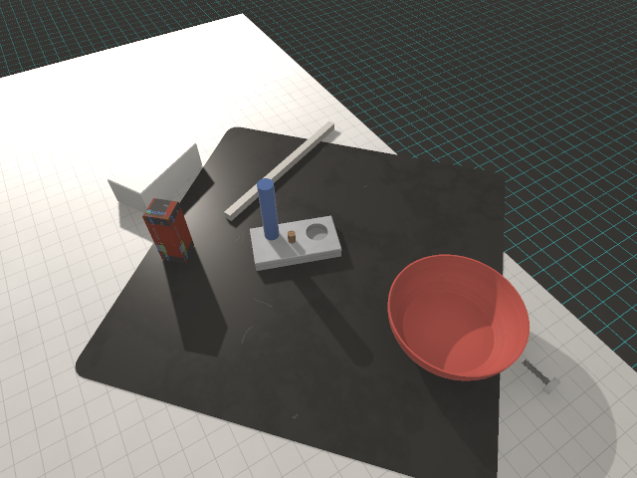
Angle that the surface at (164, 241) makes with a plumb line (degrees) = 0
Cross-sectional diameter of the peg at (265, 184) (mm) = 15
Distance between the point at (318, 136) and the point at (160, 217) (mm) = 237
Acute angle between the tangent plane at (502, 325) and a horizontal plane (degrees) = 54
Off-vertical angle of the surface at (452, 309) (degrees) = 90
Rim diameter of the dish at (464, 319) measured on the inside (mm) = 110
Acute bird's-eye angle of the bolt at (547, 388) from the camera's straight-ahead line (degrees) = 38
